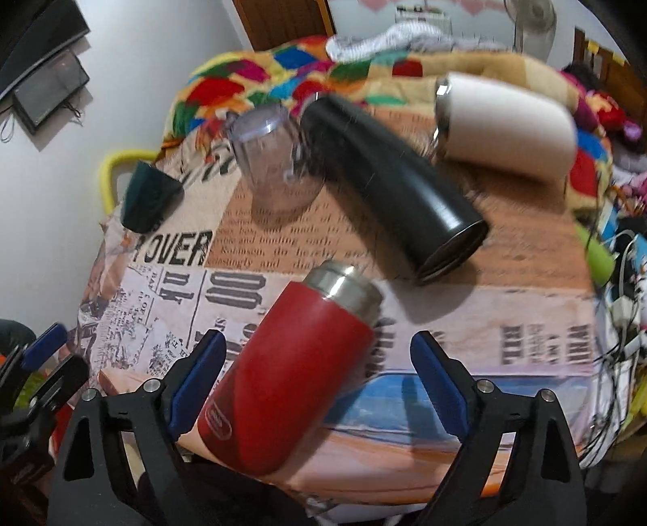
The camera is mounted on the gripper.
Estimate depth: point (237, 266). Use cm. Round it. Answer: It's roughly 21 cm from the lens.
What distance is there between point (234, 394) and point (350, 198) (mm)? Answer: It's about 175 mm.
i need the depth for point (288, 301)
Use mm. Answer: Roughly 124 mm.
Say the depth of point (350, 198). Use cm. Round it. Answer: 21 cm from the camera.
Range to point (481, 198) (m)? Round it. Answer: Point (481, 198) sits about 0.18 m away.
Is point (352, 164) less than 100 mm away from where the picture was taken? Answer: No.
